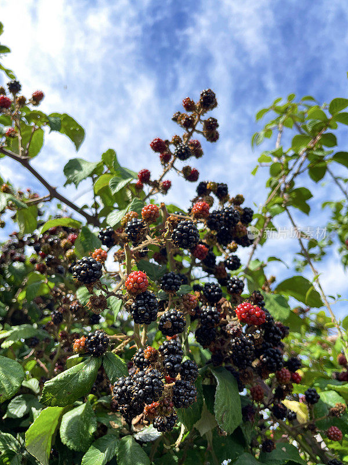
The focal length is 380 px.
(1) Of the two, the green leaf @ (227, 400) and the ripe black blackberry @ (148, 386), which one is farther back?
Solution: The green leaf.
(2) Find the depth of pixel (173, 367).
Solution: 0.224 metres.
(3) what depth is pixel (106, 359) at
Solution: 0.247 metres.
